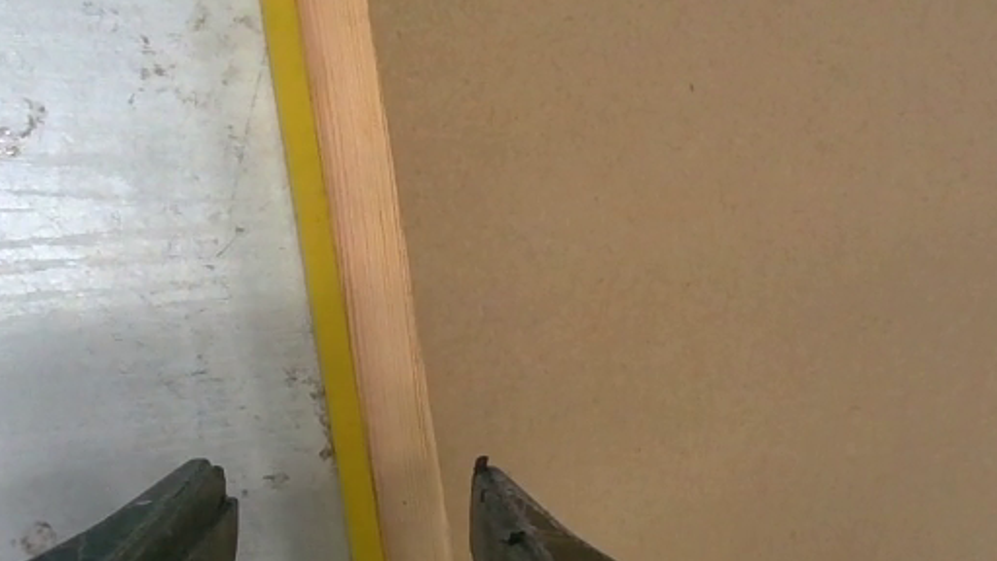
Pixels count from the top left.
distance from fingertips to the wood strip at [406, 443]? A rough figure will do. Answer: 3 centimetres
